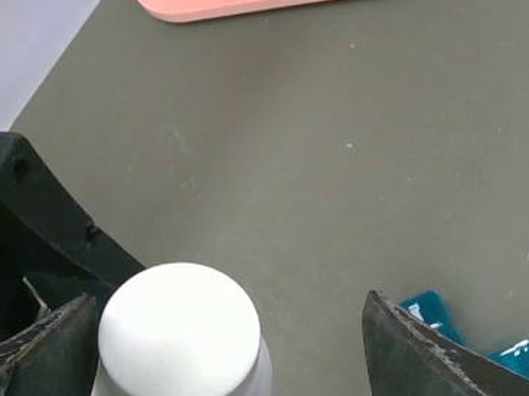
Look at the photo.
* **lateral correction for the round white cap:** left
